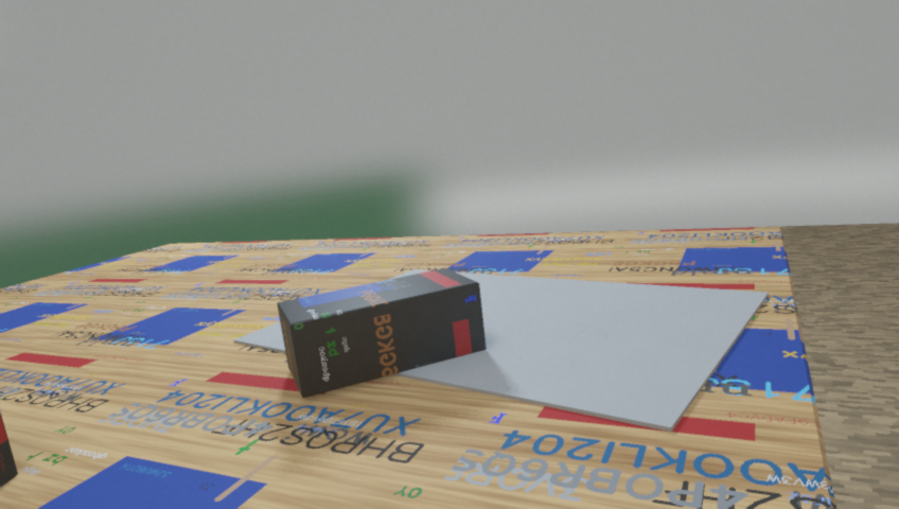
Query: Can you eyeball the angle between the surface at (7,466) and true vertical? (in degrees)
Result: 0
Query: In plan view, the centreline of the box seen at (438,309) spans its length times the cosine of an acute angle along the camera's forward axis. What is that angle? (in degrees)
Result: 69
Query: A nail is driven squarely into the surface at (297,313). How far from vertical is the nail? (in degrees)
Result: 0
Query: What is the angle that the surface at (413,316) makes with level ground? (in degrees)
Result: 90
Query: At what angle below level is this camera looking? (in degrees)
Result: 12
